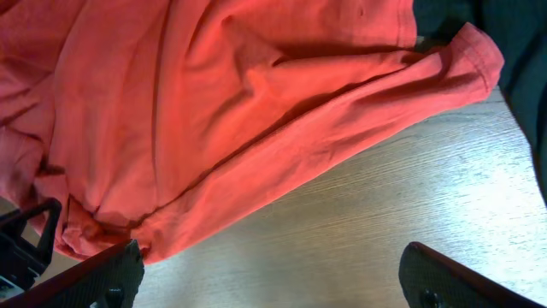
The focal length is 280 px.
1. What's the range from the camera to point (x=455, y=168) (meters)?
It's roughly 0.262m from the lens.
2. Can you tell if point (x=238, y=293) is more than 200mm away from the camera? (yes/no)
Yes.
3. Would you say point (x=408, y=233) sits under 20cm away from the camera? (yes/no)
No.
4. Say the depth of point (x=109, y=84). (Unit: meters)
The camera is 0.286m from point (x=109, y=84).
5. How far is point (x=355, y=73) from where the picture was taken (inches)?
Estimated at 9.5in.
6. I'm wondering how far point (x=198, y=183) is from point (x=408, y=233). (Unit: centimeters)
23.2cm
